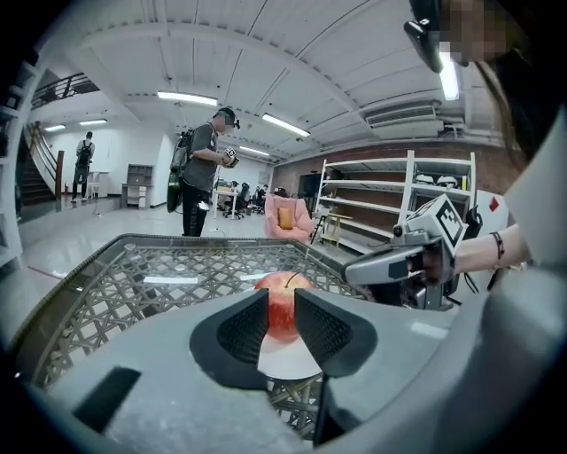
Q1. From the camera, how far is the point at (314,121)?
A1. 298.1 cm

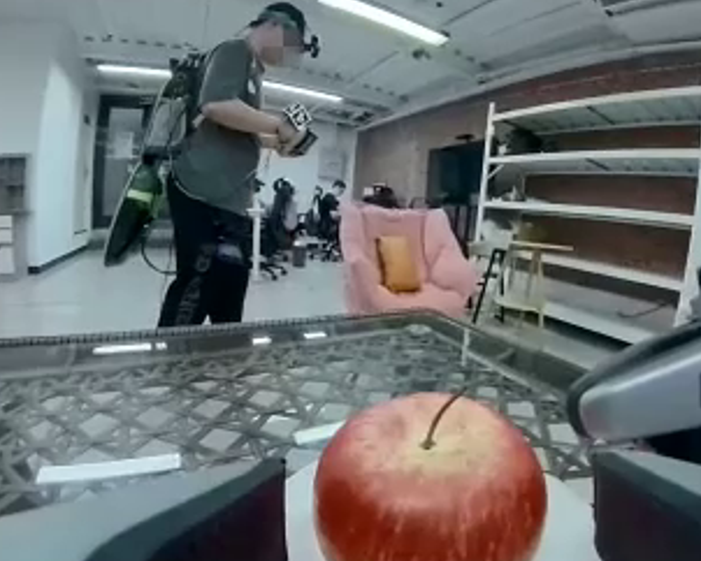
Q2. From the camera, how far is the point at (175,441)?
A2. 22.8 cm

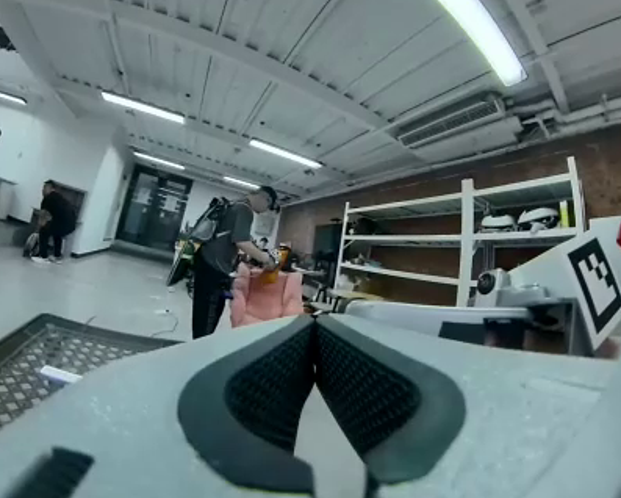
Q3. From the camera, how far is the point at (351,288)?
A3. 349.8 cm

